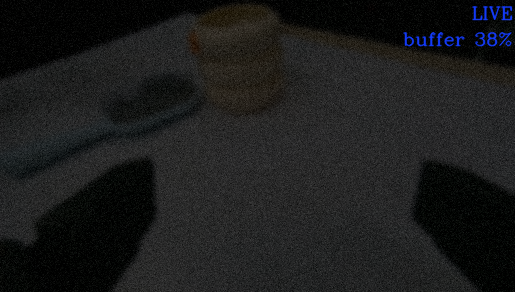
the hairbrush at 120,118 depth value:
30.1 centimetres
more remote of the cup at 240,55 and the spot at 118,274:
the cup at 240,55
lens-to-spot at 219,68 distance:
27.8 centimetres
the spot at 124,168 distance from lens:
7.9 centimetres
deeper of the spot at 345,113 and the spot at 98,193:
the spot at 345,113
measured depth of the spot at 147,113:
30.4 centimetres
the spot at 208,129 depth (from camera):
30.5 centimetres
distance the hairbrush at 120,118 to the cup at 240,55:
15.6 centimetres
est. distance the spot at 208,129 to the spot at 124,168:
22.7 centimetres
